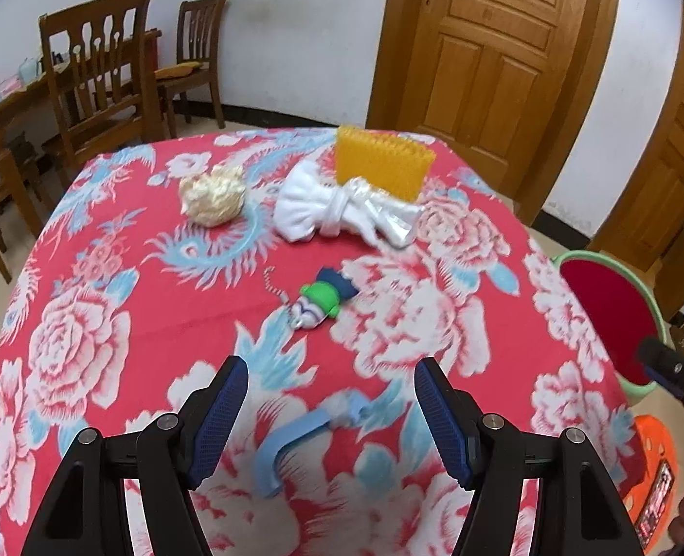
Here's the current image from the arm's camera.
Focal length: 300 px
camera-to-spot at (217, 312) distance: 19 centimetres
the spot at (482, 210) depth value: 32 centimetres
the spot at (368, 412)/the spot at (420, 370) farther from lens: the spot at (368, 412)
